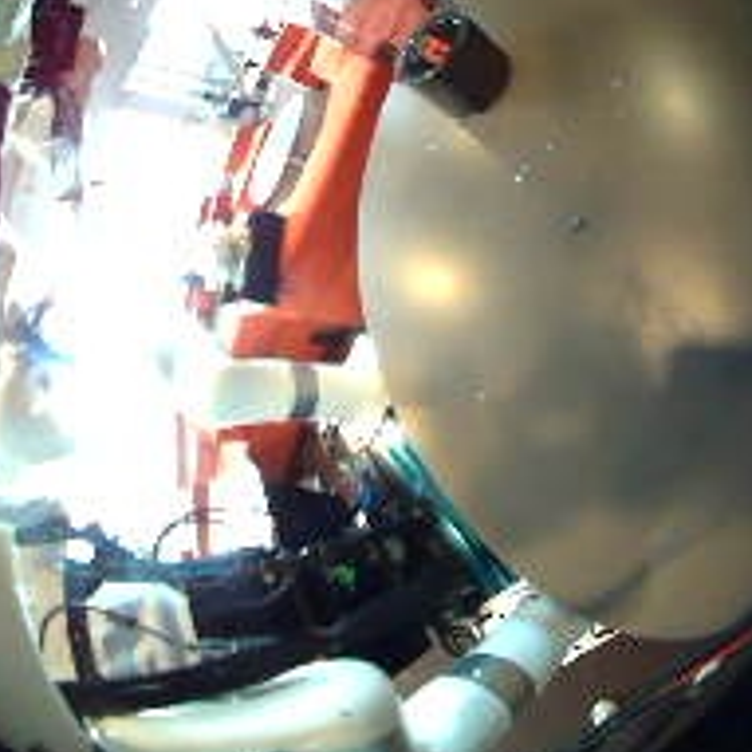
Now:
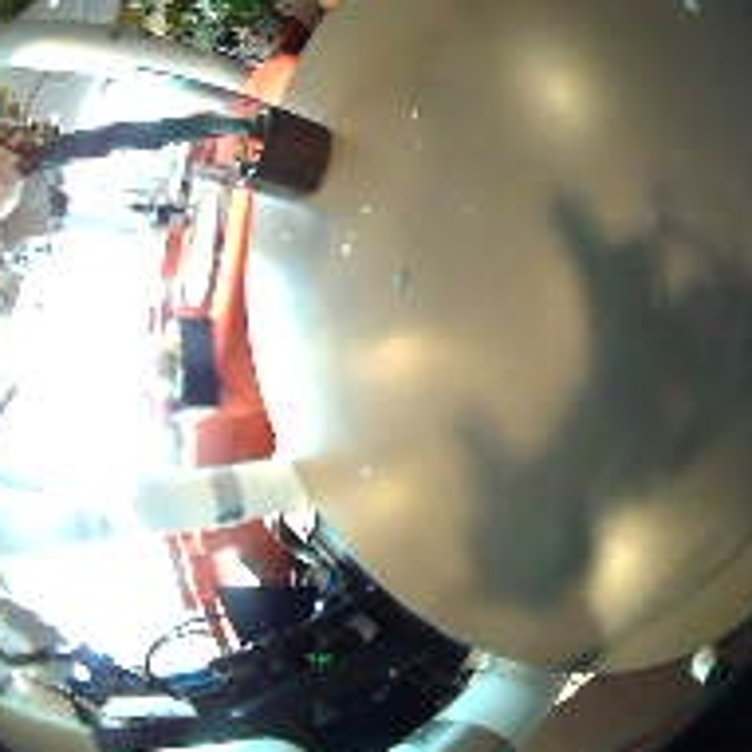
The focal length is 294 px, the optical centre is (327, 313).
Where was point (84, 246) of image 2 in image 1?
[149, 127]
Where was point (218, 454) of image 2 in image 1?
[261, 351]
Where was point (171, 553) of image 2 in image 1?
[178, 435]
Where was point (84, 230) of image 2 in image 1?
[152, 111]
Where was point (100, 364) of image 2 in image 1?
[147, 245]
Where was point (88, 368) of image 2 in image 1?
[135, 247]
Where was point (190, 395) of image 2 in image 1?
[252, 288]
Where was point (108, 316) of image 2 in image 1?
[162, 200]
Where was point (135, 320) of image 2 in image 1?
[189, 206]
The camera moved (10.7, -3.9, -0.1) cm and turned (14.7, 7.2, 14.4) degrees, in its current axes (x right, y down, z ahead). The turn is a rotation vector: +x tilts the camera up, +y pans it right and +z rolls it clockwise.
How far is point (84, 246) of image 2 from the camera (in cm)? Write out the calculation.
Match in image 1: (149, 127)
Lens distortion: too large to triangulate
Depth ≈ 389.1 cm
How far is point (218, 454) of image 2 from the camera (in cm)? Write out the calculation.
Match in image 1: (261, 351)
Lens distortion: too large to triangulate
Depth ≈ 144.9 cm
